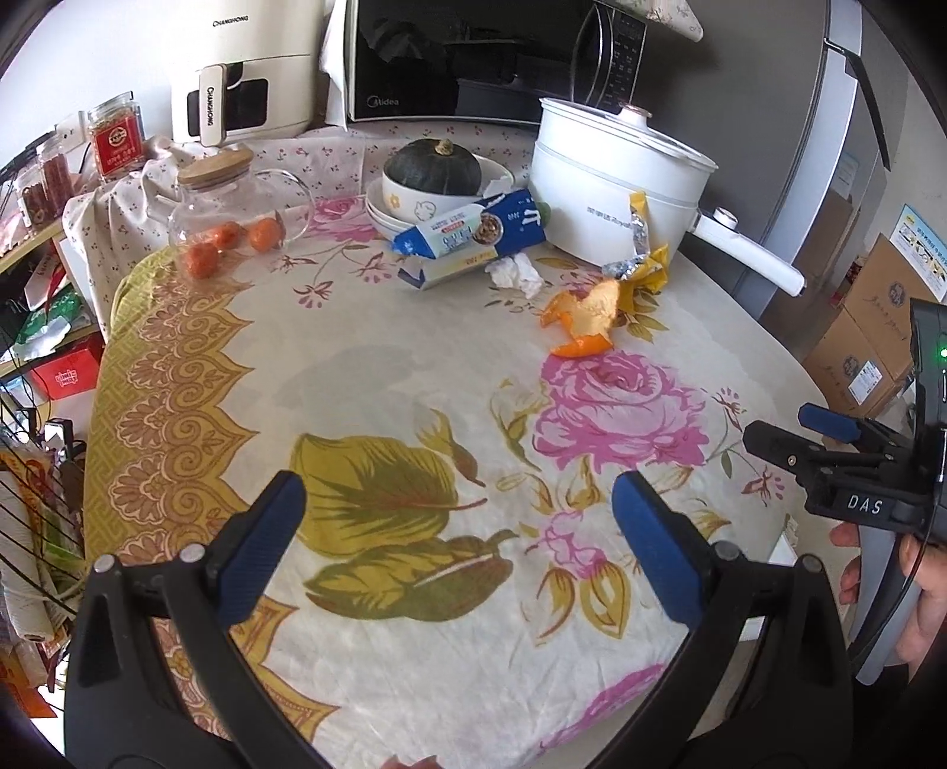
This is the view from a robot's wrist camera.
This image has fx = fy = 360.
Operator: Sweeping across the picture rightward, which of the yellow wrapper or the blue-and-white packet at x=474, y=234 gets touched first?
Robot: The blue-and-white packet.
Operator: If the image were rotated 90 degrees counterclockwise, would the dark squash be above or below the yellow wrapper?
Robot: Below.
